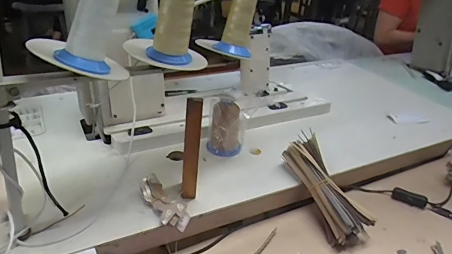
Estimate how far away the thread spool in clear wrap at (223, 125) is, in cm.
72.4
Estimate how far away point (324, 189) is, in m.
0.63
